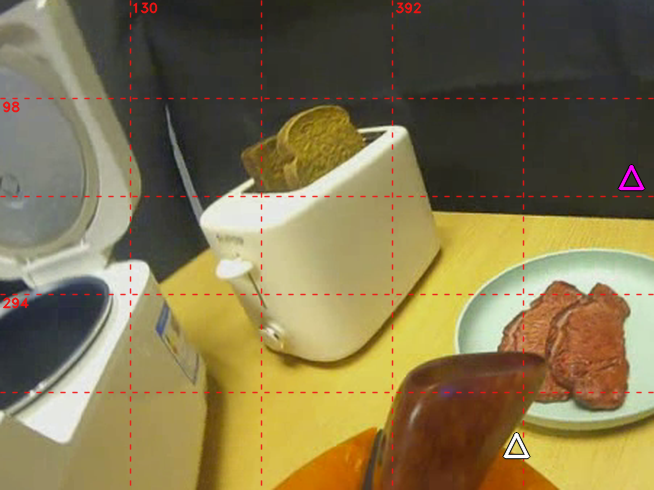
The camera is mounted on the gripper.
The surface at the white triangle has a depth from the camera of 27.4cm.
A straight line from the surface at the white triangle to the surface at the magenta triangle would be 35.1cm long.
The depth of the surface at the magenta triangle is 42.2cm.
